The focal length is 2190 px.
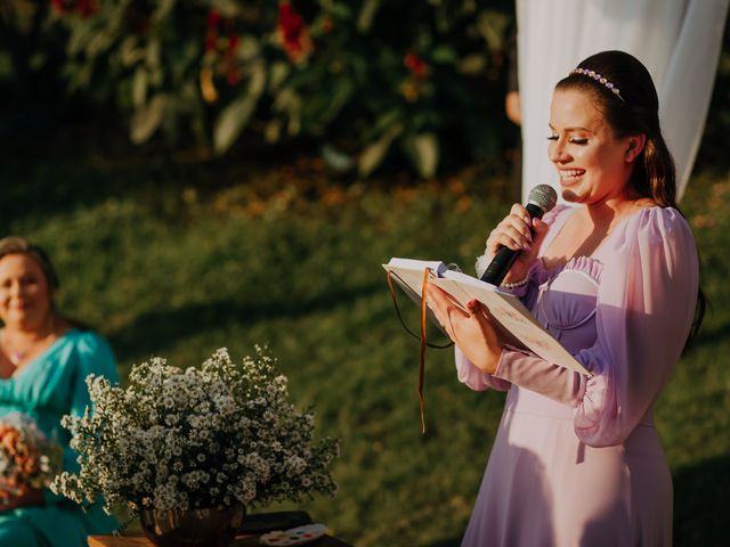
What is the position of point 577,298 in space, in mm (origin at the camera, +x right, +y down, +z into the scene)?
(479, 55, 4929)

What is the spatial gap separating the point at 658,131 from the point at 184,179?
482 inches

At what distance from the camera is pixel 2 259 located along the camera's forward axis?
809 cm

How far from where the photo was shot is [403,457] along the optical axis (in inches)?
447

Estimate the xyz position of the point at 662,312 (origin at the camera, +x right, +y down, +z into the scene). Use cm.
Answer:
(63, 8, 462)

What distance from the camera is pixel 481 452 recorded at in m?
11.3

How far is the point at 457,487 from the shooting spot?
1087 centimetres

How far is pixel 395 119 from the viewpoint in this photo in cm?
1524

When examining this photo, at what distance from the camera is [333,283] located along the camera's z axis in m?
14.1

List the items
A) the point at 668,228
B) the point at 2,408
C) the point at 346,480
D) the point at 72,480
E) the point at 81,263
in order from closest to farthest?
the point at 668,228 < the point at 72,480 < the point at 2,408 < the point at 346,480 < the point at 81,263

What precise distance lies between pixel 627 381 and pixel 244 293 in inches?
378

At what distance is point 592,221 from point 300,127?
1073cm

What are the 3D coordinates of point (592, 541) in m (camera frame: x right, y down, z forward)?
(0.51, 0.61, 4.95)

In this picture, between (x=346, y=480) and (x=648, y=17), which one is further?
(x=346, y=480)

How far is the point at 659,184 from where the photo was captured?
15.9ft

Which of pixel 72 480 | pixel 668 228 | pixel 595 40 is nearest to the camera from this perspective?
pixel 668 228

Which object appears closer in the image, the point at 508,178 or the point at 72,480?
the point at 72,480

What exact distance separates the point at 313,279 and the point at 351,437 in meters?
2.65

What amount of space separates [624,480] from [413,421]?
6929 millimetres

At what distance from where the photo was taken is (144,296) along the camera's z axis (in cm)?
1444

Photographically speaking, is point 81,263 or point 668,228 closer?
point 668,228

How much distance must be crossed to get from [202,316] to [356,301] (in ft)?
3.26

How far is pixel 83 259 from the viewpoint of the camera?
15137 millimetres
